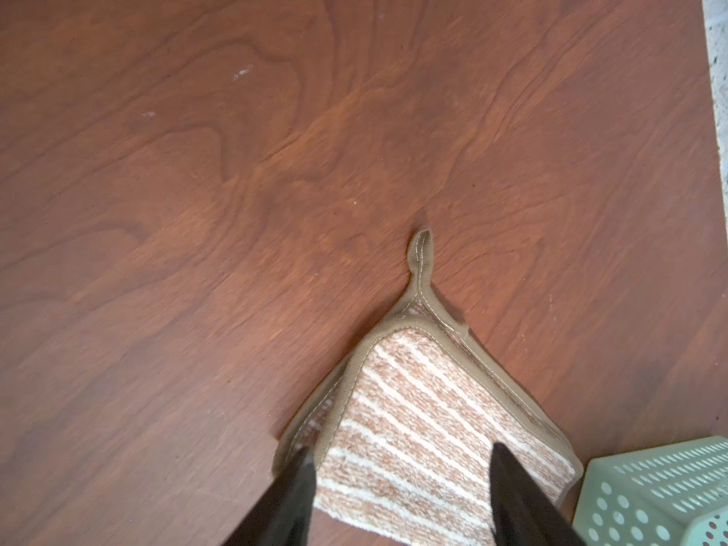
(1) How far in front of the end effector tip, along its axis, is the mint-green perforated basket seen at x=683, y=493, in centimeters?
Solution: 9.3
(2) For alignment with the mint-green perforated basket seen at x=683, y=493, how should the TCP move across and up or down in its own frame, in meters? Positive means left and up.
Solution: [-0.238, -0.186]
